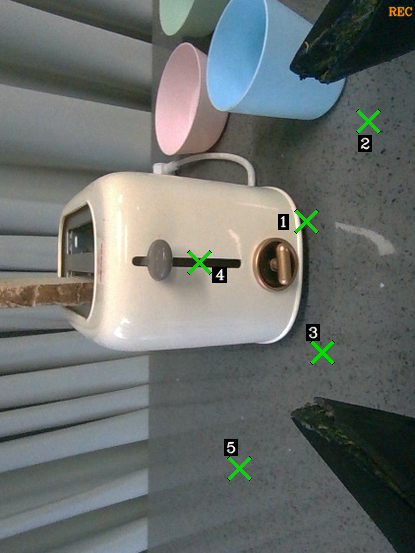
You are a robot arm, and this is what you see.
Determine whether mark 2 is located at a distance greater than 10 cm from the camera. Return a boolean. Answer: True
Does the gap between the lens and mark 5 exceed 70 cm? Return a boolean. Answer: False
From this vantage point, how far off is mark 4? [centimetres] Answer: 25.9 cm.
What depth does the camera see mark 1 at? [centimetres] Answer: 32.0 cm.
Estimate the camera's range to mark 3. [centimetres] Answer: 30.2 cm.
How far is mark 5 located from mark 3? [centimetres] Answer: 18.5 cm.
